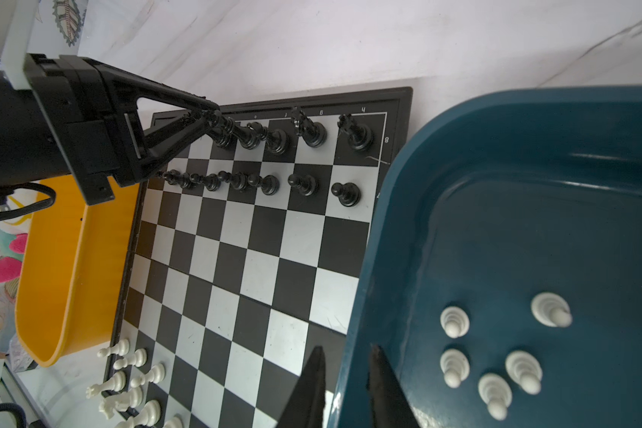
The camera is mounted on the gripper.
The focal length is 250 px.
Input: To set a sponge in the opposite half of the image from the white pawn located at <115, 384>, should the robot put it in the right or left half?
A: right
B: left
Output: A
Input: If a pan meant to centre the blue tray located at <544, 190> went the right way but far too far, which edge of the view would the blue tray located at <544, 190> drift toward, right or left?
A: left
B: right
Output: A
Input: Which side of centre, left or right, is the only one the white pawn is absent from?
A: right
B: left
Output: A
